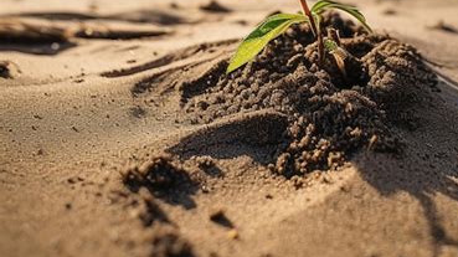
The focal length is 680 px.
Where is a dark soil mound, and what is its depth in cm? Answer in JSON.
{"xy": [320, 94], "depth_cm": 41.6}
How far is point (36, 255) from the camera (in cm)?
32.0
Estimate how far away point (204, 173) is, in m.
0.38
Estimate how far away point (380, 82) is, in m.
0.43
